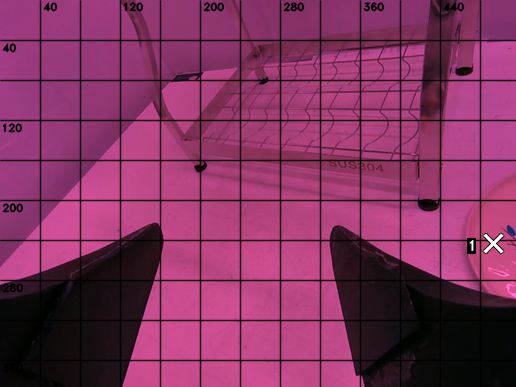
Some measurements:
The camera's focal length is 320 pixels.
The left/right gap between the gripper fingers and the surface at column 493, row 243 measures 9 in to the right.
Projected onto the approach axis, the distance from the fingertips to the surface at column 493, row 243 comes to 3 in.
